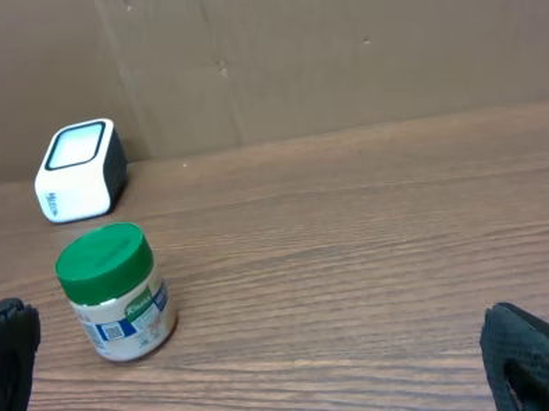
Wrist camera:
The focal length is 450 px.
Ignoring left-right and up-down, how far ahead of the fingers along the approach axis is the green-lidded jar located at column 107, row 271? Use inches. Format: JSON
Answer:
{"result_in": 6.7}
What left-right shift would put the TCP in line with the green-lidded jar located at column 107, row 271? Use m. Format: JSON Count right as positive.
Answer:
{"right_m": -0.109}
